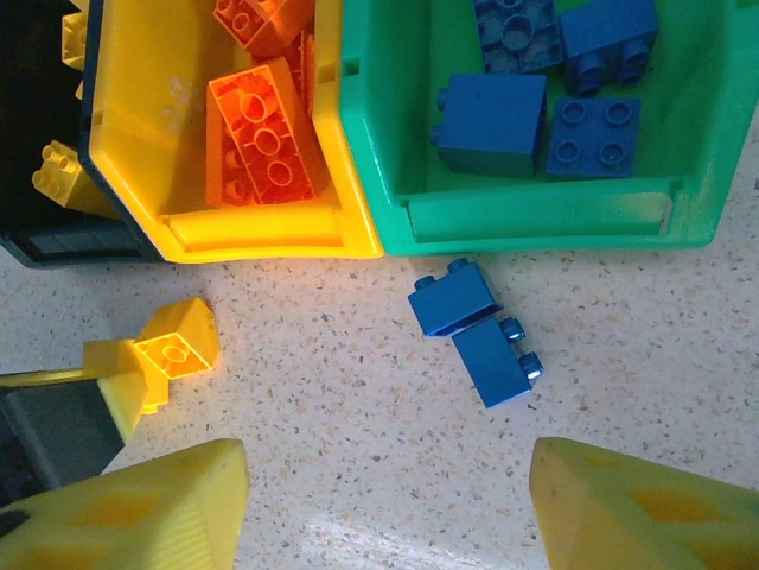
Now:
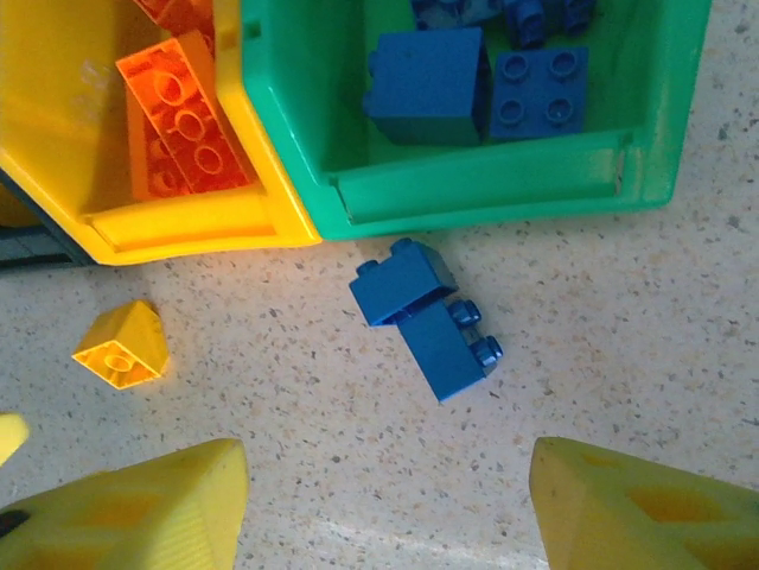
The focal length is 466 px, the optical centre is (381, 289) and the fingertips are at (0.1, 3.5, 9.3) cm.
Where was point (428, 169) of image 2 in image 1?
[493, 199]
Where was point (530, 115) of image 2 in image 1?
[585, 156]
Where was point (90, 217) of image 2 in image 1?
[167, 218]
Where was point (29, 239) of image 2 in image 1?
[104, 233]
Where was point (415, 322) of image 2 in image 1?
[468, 335]
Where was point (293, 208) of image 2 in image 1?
[364, 224]
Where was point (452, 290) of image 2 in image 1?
[499, 308]
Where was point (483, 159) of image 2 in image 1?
[541, 193]
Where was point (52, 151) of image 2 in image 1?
[141, 156]
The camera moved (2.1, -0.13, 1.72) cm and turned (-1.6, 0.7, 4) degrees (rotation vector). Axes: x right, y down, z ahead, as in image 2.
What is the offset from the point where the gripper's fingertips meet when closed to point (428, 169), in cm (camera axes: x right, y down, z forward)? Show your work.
Match in image 1: (493, 199)
Lens distortion: small
With the camera's turn undone = (493, 199) rotated by (1.6, -0.7, -4) degrees = (481, 178)
Shift in x = 481 - 428 = 53 px
Pixels from centre = 481 - 381 = 100 px
Depth = (focal length * move right - pixels from centre * move ahead) / shift = (466 * 2.1 - 100 * 1.72) / 53 = (978.6 - 172) / 53 = 806.6 / 53 = 15.2 cm
Right of the camera = (x - centre x) * depth / focal length = (428 - 381) * 15.2 / 466 = 1.5 cm
Down from the camera = (y - centre y) * depth / focal length = (169 - 289) * 15.2 / 466 = -3.9 cm
Offset = (right, down, depth) - fingertips = (1.5, -3.9, 15.2) - (0.1, 3.5, 9.3) = (1.4, -7.4, 5.9) cm
Would the fingertips close on that exact spot? no
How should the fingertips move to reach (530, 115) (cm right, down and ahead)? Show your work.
Match in image 1: (585, 156)
Lens distortion: small
With the camera's turn undone = (585, 156) rotated by (1.6, -0.7, -4) degrees = (570, 129)
Shift in x = 570 - 530 = 40 px
Pixels from centre = 570 - 381 = 189 px
Depth = (focal length * move right - pixels from centre * move ahead) / shift = (466 * 2.1 - 189 * 1.72) / 40 = (978.6 - 325.08) / 40 = 653.52 / 40 = 16.3 cm
Right of the camera = (x - centre x) * depth / focal length = (530 - 381) * 16.3 / 466 = 5.2 cm
Down from the camera = (y - centre y) * depth / focal length = (115 - 289) * 16.3 / 466 = -6.1 cm
Offset = (right, down, depth) - fingertips = (5.2, -6.1, 16.3) - (0.1, 3.5, 9.3) = (5.1, -9.6, 7.0) cm
Would the fingertips close on that exact spot? no
